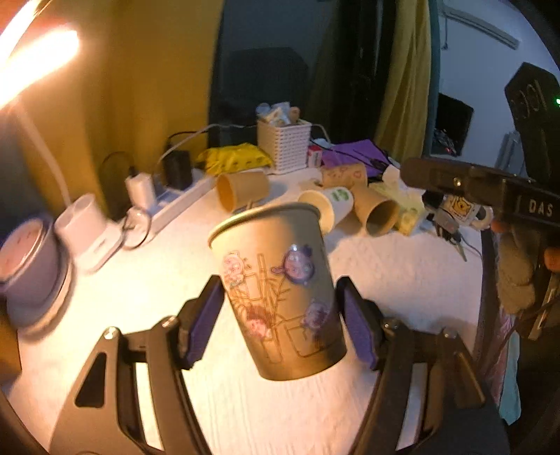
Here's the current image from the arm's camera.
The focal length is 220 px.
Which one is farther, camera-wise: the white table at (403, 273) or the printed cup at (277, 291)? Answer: white table
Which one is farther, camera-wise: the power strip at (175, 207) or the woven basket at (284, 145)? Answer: woven basket
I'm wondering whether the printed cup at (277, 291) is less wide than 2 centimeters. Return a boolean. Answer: False
